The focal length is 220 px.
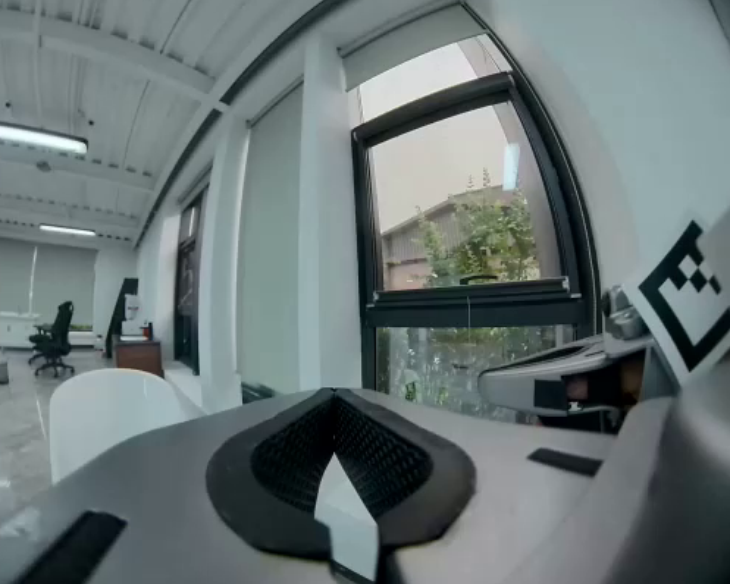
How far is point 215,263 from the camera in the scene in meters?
1.245

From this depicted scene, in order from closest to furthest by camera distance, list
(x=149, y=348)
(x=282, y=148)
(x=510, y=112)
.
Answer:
1. (x=510, y=112)
2. (x=282, y=148)
3. (x=149, y=348)

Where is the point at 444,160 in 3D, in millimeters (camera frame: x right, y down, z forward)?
(322, -509, 784)

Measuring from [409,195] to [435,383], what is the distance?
751 millimetres

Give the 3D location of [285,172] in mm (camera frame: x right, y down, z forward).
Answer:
(-432, -676, 1098)

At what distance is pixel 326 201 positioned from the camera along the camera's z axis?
2.441 feet

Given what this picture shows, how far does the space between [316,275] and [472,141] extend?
2.540 feet

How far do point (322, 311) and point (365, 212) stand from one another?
438 millimetres

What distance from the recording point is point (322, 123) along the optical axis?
2.479ft

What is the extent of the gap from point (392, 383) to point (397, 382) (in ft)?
0.072

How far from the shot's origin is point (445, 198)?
787 mm

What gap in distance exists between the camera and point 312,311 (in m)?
0.674

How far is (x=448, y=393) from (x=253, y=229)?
134.2 cm

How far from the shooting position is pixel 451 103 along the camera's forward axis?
735mm

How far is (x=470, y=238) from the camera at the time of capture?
0.748 m

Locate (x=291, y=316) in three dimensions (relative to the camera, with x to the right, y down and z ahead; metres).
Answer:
(-0.342, 0.117, 1.003)

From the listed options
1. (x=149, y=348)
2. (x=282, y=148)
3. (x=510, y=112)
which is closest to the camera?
(x=510, y=112)

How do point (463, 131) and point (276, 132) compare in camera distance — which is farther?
point (276, 132)

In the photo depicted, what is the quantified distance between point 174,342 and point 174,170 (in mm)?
2259

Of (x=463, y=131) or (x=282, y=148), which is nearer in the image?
(x=463, y=131)

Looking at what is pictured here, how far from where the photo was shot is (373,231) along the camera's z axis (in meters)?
0.869

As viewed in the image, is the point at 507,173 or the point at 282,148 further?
the point at 282,148

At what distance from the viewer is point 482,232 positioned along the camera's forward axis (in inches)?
28.70
